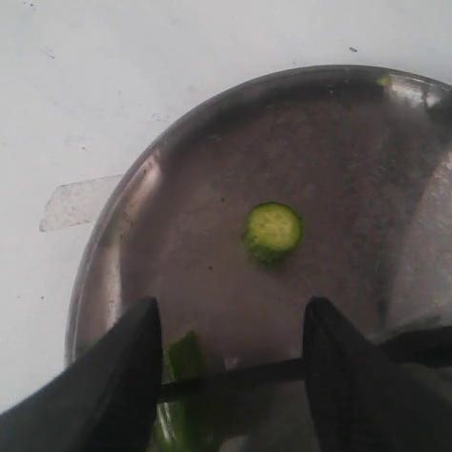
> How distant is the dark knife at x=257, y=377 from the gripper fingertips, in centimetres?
7.8 centimetres away.
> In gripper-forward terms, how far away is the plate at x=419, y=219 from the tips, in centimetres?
I'd say 10.8 centimetres.
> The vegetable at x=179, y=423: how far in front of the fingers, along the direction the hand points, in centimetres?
Roughly 3.6 centimetres.
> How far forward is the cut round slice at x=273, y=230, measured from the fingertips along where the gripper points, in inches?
Approx. 3.2 inches.
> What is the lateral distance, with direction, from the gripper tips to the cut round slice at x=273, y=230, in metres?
Roughly 0.017 metres right for the cut round slice at x=273, y=230.
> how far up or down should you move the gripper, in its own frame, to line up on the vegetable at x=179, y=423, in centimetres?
For the arm to point straight at the vegetable at x=179, y=423, its up/down shift in gripper coordinates is 6.6 centimetres down.
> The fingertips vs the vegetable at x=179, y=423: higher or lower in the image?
In the image, the fingertips appear higher than the vegetable at x=179, y=423.
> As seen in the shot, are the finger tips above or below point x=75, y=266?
The finger tips appear below point x=75, y=266 in the shot.
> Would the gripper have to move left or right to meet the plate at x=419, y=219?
I'm going with right.
